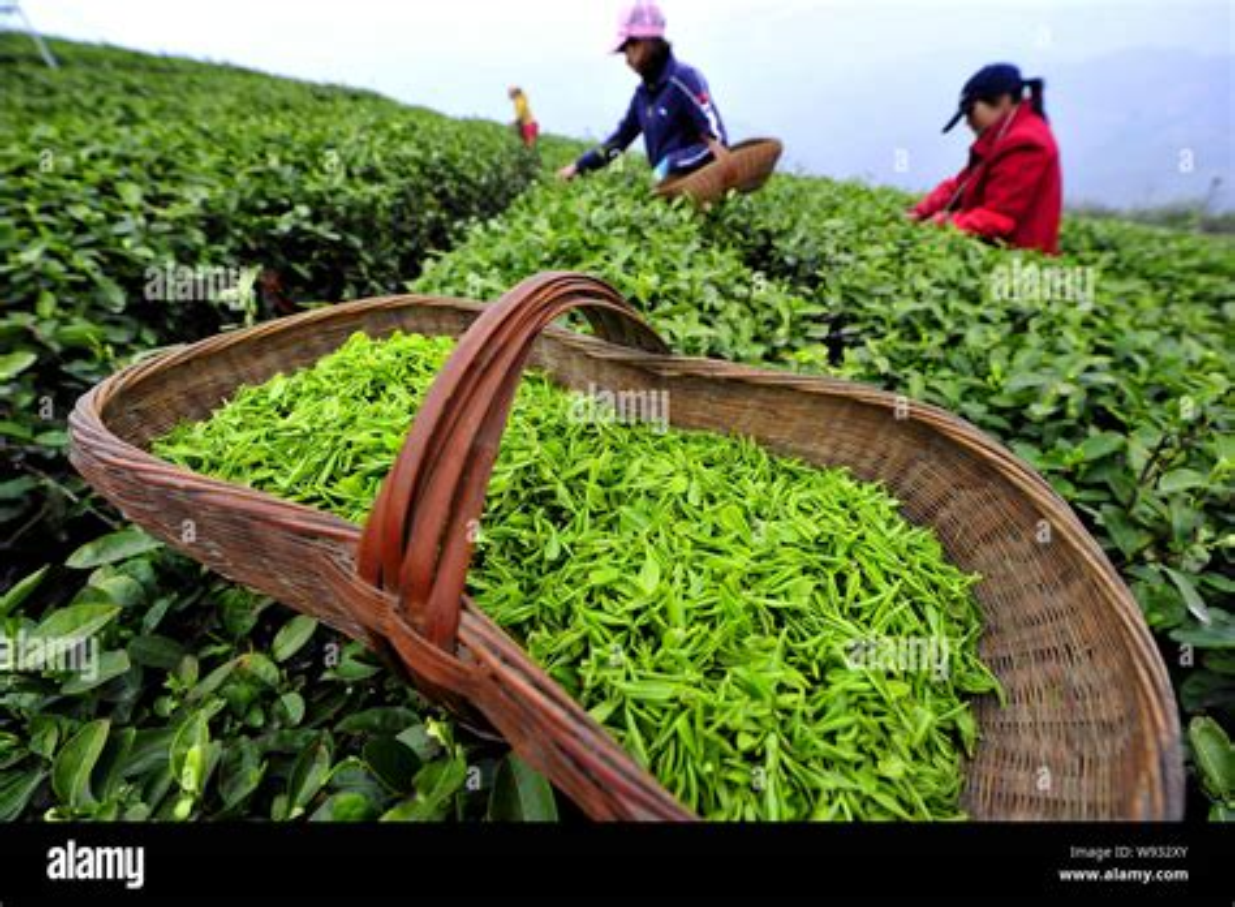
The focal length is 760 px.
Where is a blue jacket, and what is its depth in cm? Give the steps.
Pixel: (665, 121)
Edges: (579, 170), (709, 95)
Size in the image = √((709 - 579)² + (170 - 95)²) = 150 px
Actual size ≈ 53.5 cm
Distance = focal length · actual size / size in the image = 760 · 53.5 / 150 = 271.1 cm
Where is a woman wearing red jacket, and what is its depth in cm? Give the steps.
Pixel: (1004, 165)
Edges: (1004, 63), (1004, 241)
Size in the image = 241 - 63 = 178 px
Actual size ≈ 69.0 cm
Distance = focal length · actual size / size in the image = 760 · 69.0 / 178 = 294.6 cm
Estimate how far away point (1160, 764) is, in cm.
61.3
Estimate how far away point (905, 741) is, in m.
0.760
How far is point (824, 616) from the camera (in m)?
0.850
